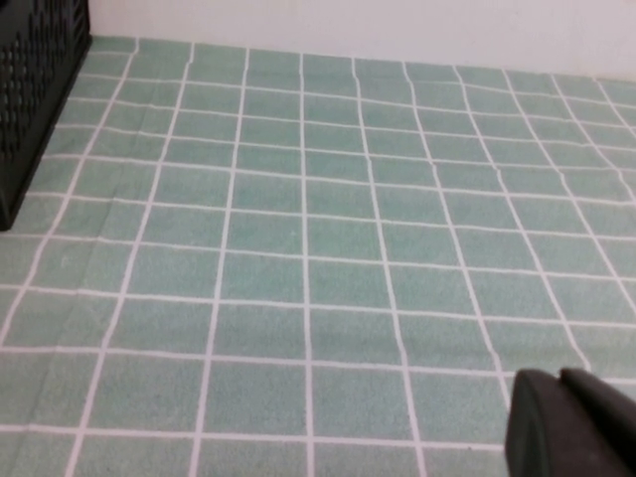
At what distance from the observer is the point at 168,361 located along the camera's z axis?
0.276m

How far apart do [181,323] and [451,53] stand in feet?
1.281

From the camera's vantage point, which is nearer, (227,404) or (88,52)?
(227,404)

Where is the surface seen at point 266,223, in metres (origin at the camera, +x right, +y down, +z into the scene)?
(-0.026, -0.014, 0.360)

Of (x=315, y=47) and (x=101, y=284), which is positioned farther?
(x=315, y=47)

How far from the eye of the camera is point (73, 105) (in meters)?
0.427

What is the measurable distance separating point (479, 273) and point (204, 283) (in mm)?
159

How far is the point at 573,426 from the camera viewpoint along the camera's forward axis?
3.53 inches

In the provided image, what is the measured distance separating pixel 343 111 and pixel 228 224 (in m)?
0.169

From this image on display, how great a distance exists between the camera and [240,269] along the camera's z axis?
0.327 m

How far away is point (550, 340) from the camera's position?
32.2 centimetres

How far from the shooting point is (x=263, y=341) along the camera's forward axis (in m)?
0.293

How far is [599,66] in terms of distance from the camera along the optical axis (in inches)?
22.75

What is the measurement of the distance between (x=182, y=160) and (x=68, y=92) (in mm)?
114

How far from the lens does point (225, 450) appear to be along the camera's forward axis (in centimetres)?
24.9

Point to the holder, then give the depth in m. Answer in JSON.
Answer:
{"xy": [34, 90], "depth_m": 0.372}

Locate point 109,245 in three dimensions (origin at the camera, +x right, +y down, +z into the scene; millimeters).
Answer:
(-108, 0, 325)

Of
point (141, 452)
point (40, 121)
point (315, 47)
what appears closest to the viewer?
point (141, 452)
